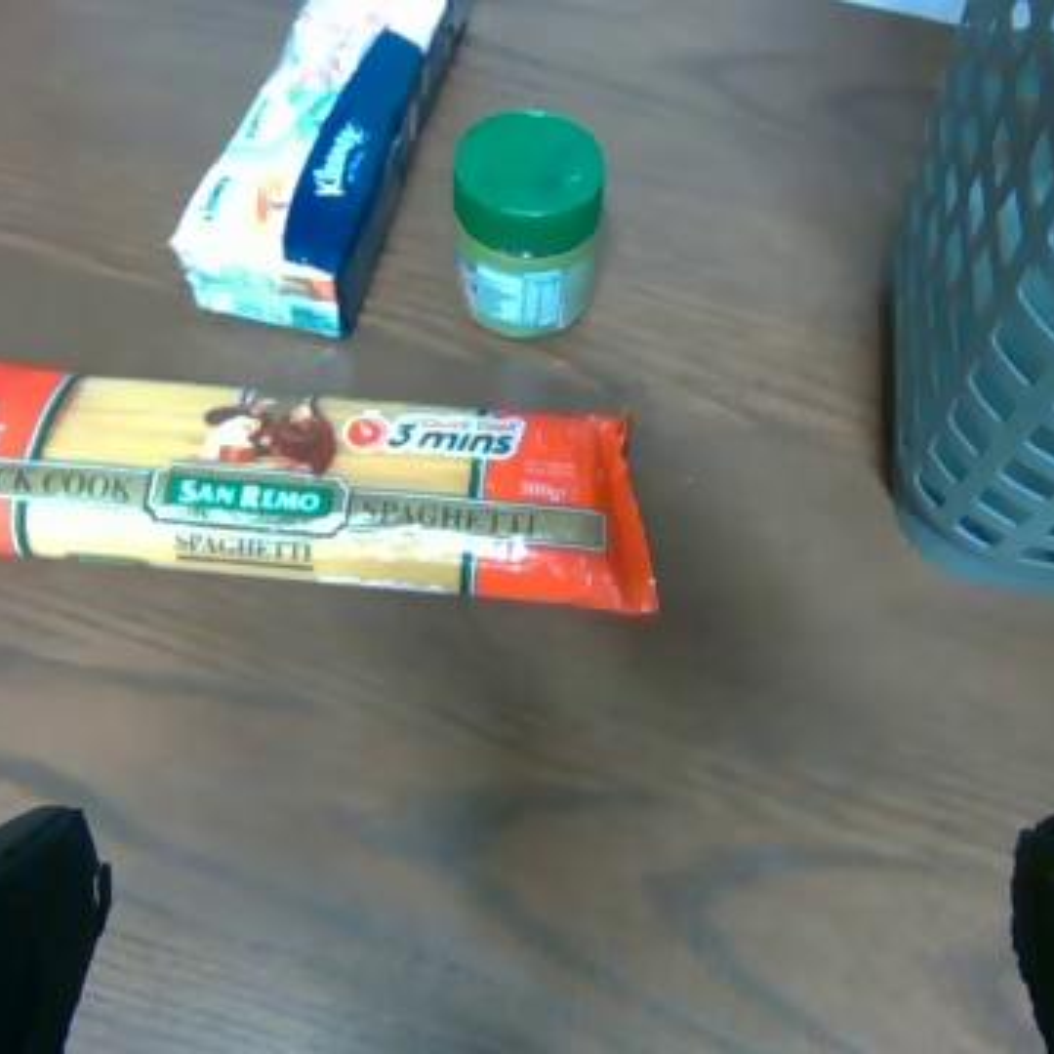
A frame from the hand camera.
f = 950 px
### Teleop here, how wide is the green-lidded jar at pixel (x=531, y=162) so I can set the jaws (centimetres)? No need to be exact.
I'd say 6 centimetres.

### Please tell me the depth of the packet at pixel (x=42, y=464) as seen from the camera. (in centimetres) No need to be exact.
It's about 38 centimetres away.

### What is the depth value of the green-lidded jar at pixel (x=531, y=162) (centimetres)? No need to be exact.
It's roughly 40 centimetres from the lens.

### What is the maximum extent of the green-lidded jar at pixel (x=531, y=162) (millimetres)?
Around 97 millimetres long.

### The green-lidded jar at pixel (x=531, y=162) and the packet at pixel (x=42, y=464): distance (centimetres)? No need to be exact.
24 centimetres

